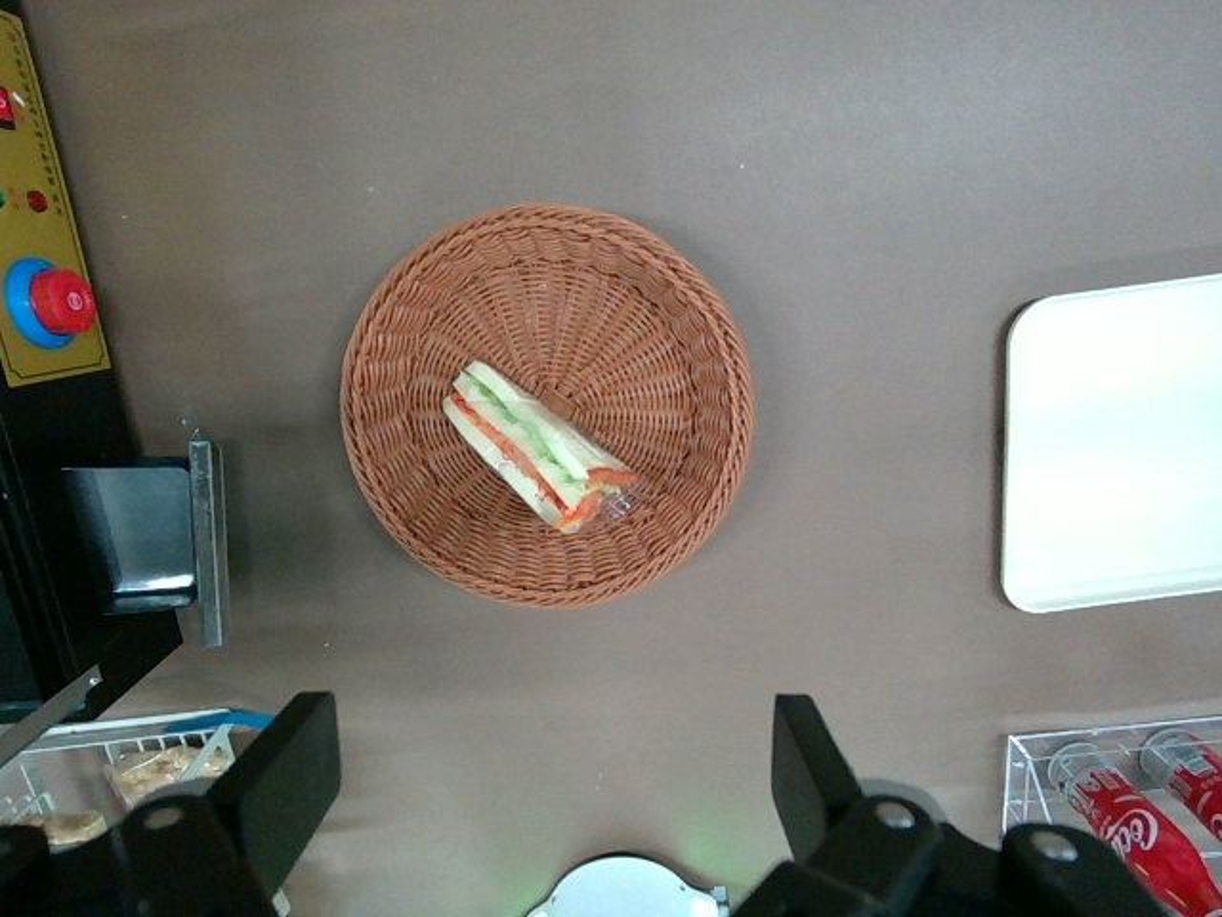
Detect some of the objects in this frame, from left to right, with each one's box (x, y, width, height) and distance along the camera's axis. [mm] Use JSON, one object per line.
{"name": "white wire basket", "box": [0, 709, 273, 116], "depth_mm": 672}
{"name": "wrapped sandwich", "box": [19, 810, 88, 38], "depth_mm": 639}
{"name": "red emergency stop button", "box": [29, 269, 68, 65], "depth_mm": 497}
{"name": "wrapped sandwich", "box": [107, 745, 124, 63], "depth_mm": 652}
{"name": "brown wicker basket", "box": [342, 204, 412, 404], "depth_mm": 543}
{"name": "wrapped sandwich", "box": [443, 361, 193, 172], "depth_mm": 474}
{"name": "white tray", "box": [1002, 275, 220, 336], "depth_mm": 585}
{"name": "white wire basket", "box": [1002, 716, 220, 165], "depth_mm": 693}
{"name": "red coca-cola bottle", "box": [1048, 743, 174, 174], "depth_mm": 615}

